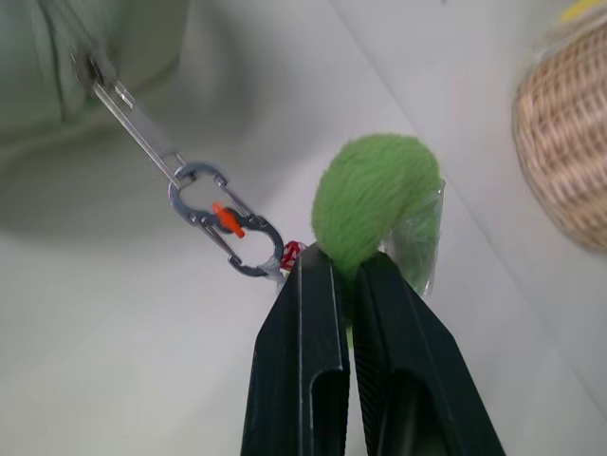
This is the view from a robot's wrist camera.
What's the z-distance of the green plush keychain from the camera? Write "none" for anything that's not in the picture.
79 mm from the camera.

